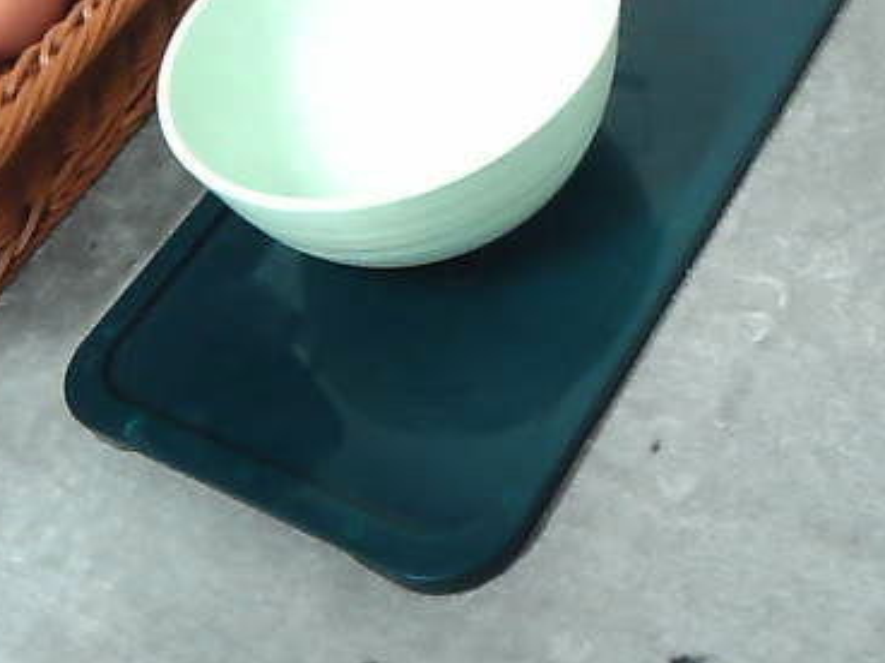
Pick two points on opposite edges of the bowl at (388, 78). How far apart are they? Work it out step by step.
True span: about 12.7 cm
Edge pixels: (162, 69), (612, 69)
Span in the image = 612 - 162 = 450 px
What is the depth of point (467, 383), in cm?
30.8
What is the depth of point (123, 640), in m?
0.295
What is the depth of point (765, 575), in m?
0.265
